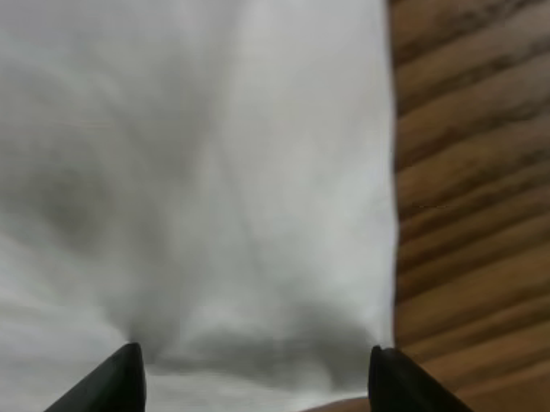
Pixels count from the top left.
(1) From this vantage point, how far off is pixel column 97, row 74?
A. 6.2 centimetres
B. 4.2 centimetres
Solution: A
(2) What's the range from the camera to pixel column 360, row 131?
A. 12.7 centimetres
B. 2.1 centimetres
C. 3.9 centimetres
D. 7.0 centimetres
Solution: D
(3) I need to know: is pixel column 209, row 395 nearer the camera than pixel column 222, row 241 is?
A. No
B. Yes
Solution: A
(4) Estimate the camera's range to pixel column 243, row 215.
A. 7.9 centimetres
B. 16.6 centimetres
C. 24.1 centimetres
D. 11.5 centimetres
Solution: A
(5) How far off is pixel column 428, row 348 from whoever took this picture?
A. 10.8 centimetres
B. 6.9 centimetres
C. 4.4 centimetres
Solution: A
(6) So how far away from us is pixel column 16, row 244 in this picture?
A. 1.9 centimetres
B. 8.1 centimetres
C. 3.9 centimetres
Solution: B
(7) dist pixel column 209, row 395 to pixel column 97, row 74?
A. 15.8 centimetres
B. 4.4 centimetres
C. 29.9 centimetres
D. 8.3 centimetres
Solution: D
